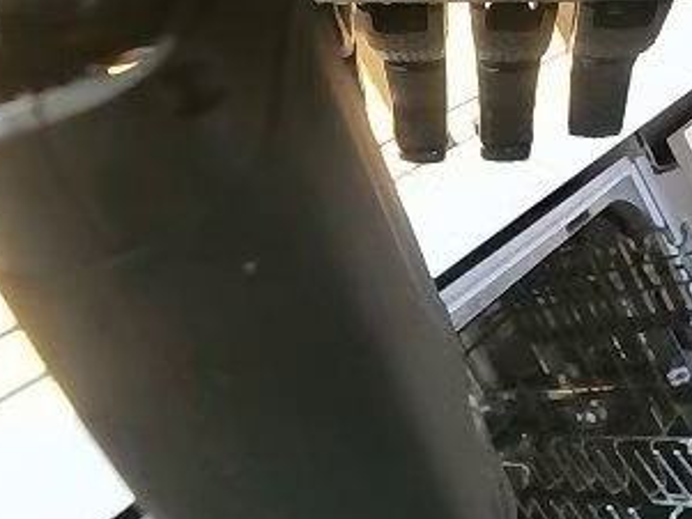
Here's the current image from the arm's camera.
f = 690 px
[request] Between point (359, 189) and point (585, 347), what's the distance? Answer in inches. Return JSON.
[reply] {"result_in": 20}
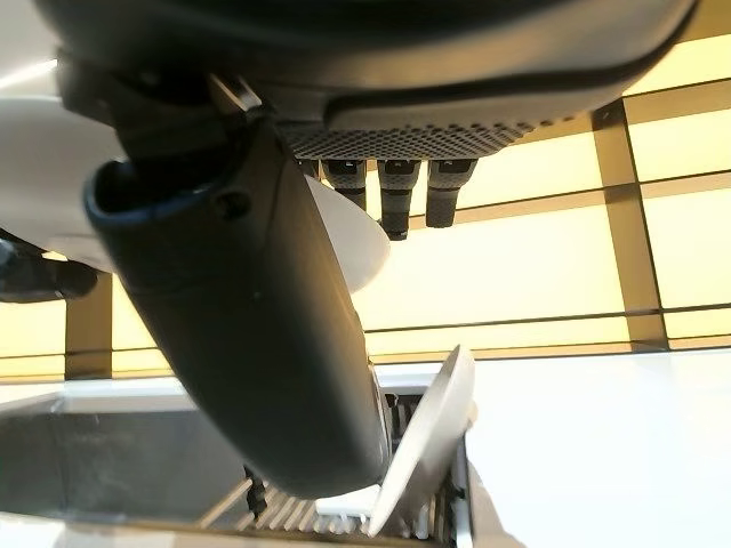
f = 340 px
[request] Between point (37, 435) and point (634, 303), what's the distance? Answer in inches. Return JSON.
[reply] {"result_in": 43}
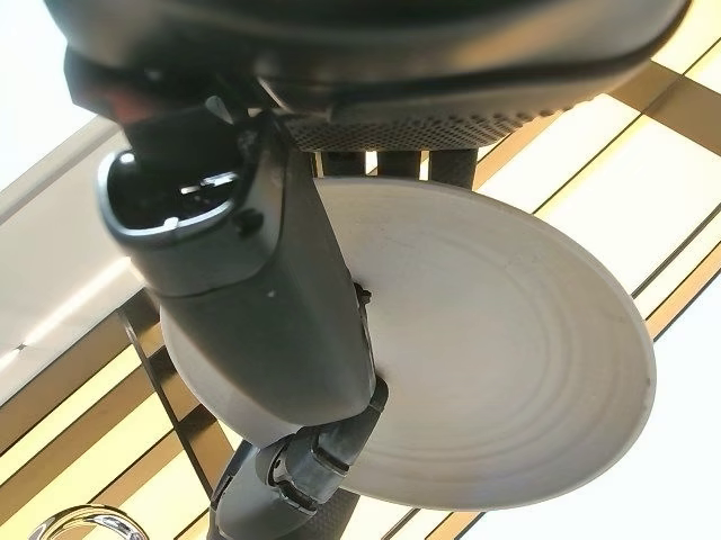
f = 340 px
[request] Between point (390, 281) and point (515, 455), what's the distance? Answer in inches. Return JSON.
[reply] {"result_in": 4}
